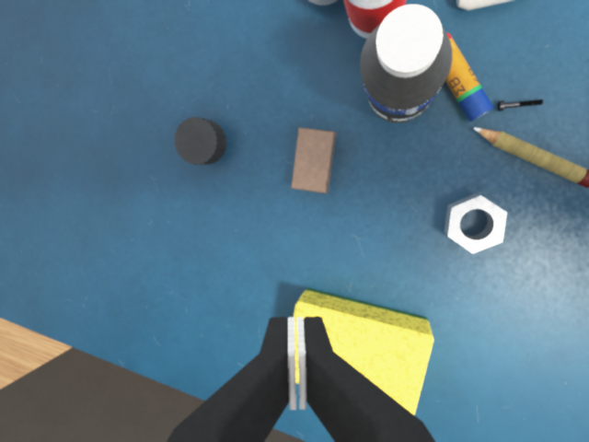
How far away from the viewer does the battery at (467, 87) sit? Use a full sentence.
The range from the camera to the battery at (467, 87) is 28.1 cm.

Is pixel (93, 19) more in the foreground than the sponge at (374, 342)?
No

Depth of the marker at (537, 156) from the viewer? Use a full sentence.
The distance from the camera to the marker at (537, 156) is 28.3 cm.

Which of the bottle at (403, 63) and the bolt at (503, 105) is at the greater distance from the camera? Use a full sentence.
Measured from the camera, the farther of the bottle at (403, 63) and the bolt at (503, 105) is the bolt.

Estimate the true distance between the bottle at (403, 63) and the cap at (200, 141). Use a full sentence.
Measured point to point, the bottle at (403, 63) and the cap at (200, 141) are 20.0 cm apart.

